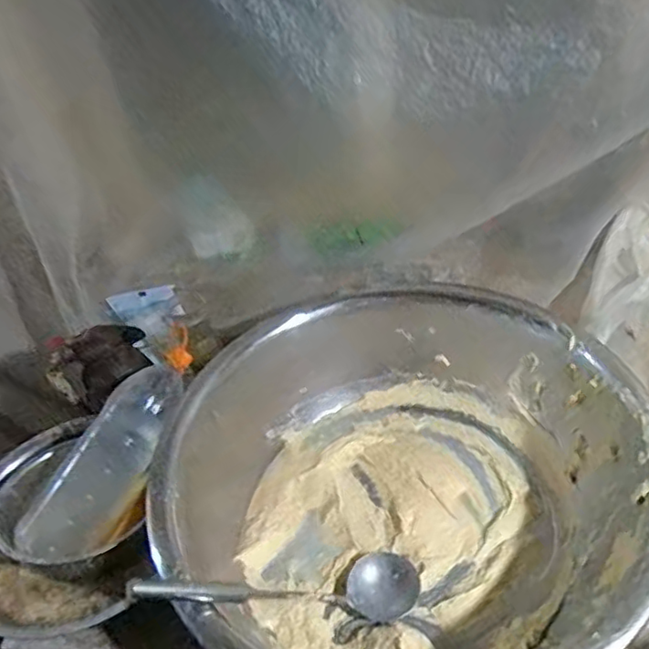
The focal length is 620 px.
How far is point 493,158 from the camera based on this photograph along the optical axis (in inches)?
33.93

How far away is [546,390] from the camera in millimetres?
879

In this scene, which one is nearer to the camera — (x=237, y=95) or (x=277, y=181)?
(x=237, y=95)

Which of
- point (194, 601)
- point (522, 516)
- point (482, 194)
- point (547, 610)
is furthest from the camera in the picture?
point (482, 194)

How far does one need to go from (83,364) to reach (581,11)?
2.621 feet

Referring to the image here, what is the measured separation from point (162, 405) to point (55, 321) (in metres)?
0.565

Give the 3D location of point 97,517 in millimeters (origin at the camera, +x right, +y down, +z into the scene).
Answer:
(-293, 250, 798)

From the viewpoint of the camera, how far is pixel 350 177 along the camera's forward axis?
3.070 feet

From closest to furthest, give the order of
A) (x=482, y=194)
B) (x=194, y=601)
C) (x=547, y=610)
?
(x=194, y=601), (x=547, y=610), (x=482, y=194)

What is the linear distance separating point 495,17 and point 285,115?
29.8 cm

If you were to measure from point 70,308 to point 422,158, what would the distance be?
72.9 cm

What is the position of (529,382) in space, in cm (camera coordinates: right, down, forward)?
(30.3, 8.7, 89.9)

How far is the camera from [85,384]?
0.959 meters

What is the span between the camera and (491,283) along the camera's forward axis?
39.27 inches

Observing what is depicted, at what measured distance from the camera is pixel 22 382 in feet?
4.712

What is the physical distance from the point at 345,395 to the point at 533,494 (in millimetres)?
325

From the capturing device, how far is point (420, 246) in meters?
0.991

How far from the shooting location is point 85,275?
1114 millimetres

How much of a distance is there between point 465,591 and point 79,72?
0.859 m

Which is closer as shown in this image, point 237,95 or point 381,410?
point 237,95

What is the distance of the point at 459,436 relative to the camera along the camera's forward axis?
93.4 centimetres

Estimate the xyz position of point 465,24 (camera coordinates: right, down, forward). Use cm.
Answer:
(16.6, -35.1, 75.6)

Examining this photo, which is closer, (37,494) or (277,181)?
(37,494)
